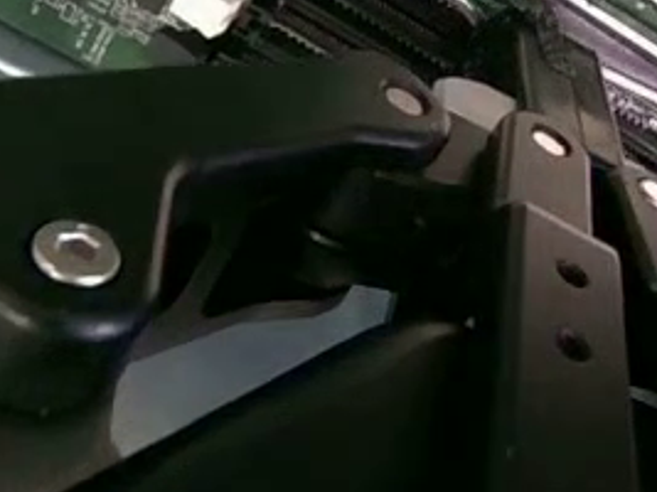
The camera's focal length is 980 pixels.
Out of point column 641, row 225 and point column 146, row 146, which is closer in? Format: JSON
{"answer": "point column 146, row 146"}
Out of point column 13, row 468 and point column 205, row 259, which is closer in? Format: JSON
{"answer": "point column 13, row 468"}
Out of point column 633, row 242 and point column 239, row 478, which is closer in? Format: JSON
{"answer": "point column 239, row 478"}
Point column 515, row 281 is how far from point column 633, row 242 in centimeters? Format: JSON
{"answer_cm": 3.0}
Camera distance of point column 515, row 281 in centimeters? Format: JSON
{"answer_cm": 8.7}
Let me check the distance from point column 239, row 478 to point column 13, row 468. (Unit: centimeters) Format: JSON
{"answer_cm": 1.6}
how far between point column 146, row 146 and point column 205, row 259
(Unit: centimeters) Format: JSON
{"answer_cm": 1.5}
